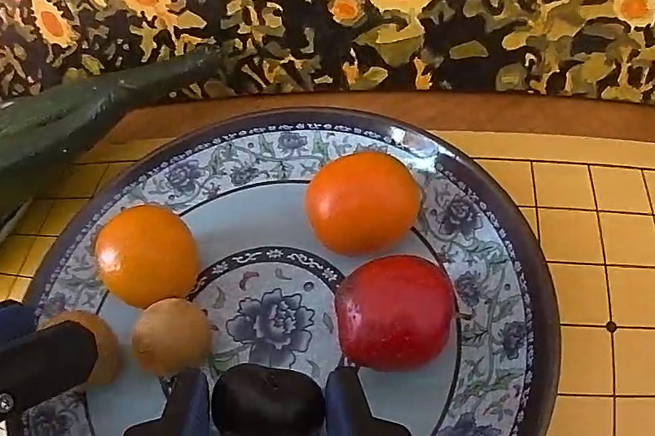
Input: Which is closer to the camera if you compare the small tan fruit at (171, 333) and the red fruit at (397, 303)?
Output: Pretty sure it's the red fruit.
Input: How far should the jaws open to grab the red fruit at (397, 303)? Measure in cm.
Output: Approximately 3.0 centimeters.
